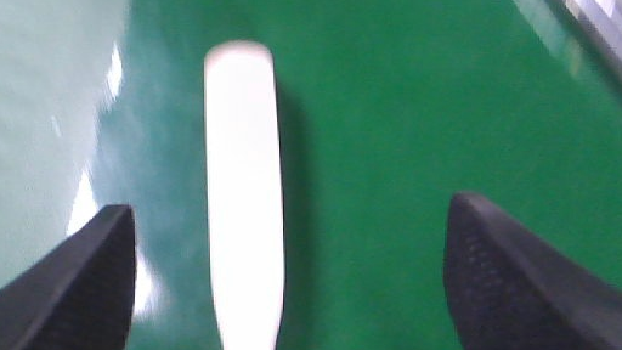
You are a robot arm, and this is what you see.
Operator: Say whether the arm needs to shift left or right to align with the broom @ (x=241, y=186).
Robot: Left.
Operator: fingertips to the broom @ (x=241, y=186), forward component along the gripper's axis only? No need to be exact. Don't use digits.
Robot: Eighteen centimetres.
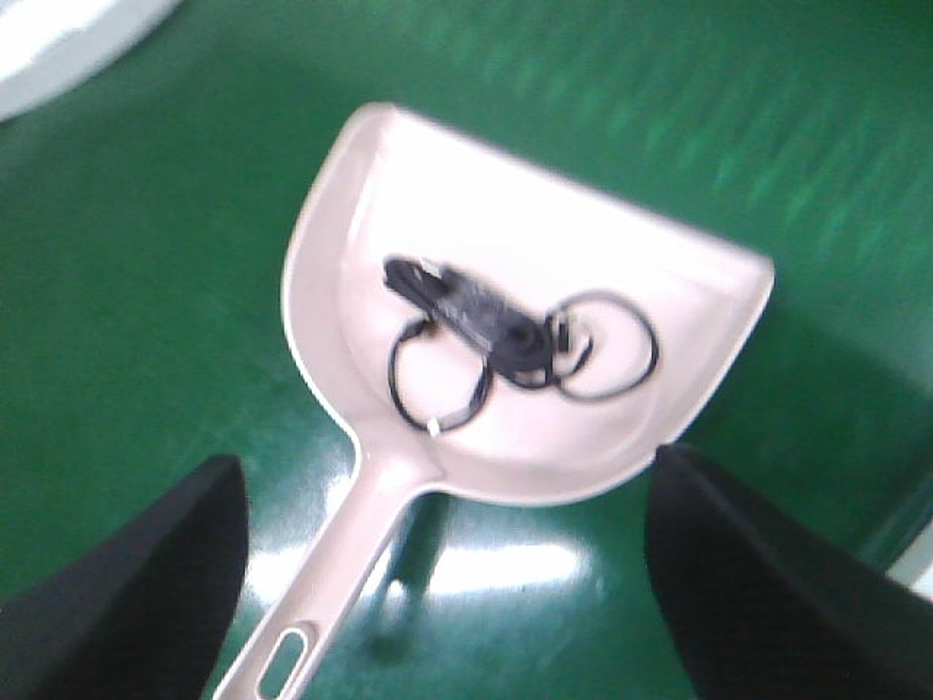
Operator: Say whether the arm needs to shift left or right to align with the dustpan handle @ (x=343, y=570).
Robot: Left.
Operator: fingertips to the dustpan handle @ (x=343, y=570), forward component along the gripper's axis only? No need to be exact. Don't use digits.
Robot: Fifteen centimetres.
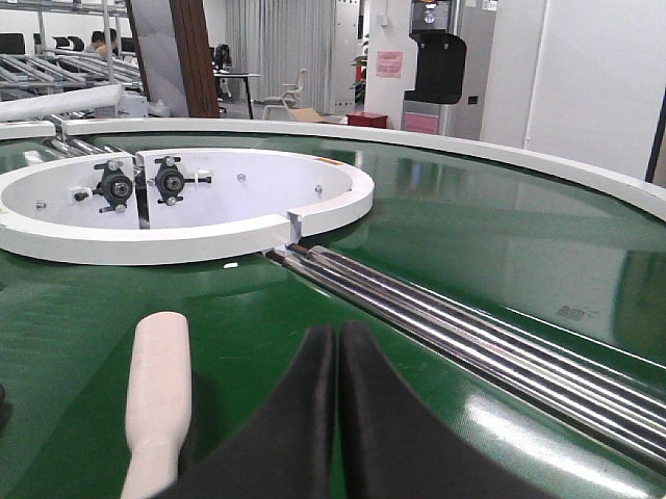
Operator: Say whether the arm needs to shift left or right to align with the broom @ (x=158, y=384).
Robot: Left.
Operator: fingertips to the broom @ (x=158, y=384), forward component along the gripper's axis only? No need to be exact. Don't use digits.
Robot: Seventeen centimetres.
